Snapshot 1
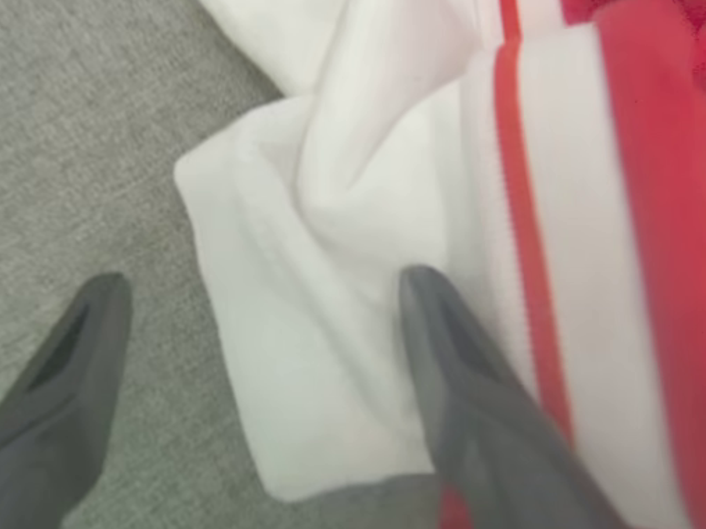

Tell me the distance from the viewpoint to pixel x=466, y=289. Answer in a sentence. I'd say 10.3 centimetres.
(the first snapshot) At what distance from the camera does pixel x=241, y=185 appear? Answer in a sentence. I'd say 11.1 centimetres.
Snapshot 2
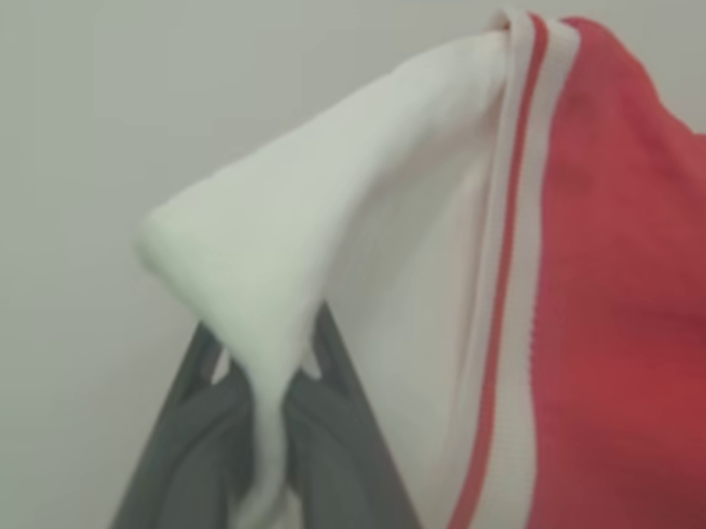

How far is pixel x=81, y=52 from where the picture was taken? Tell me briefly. 20.8 centimetres or so.
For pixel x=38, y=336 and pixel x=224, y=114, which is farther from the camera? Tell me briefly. Probably pixel x=224, y=114.
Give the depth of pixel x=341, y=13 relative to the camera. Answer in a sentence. It's 22.2 centimetres away.
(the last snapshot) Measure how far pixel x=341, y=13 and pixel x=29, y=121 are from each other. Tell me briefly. Close to 10.7 centimetres.
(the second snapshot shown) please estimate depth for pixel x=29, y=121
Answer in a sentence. Pixel x=29, y=121 sits about 20.5 centimetres away.
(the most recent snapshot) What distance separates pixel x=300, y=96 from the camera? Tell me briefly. Estimated at 25.2 centimetres.
